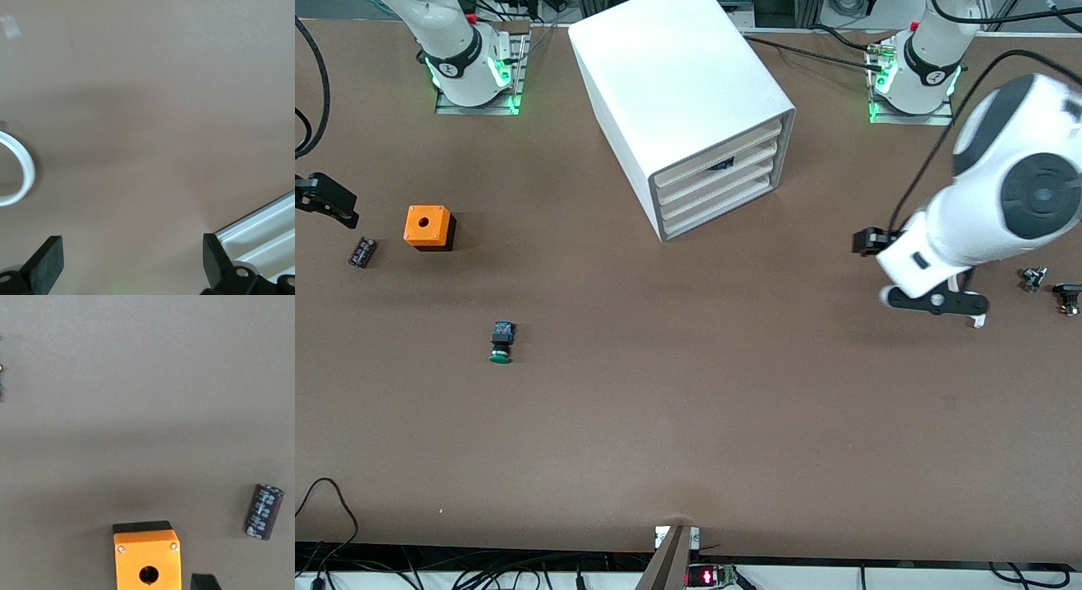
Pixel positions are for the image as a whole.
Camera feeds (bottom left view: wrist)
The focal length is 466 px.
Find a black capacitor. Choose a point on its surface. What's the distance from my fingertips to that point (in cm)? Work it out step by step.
Where the fingertips would meet: at (58, 585), depth ≈ 16.4 cm
Black capacitor: at (265, 511), depth ≈ 55.0 cm
Forward = object depth - fingertip depth = 55.0 - 16.4 = 38.6 cm
Right of the fingertips ≈ 22.0 cm
Down from the fingertips ≈ 5.3 cm
Total distance = sqrt(forward^2 + right^2 + down^2) = sqrt(38.6^2 + 22.0^2 + 5.3^2) = 44.7 cm
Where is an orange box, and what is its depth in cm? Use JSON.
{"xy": [146, 567], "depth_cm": 53.1}
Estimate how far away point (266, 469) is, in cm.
56.6
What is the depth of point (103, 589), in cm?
58.7
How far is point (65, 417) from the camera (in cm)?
55.6
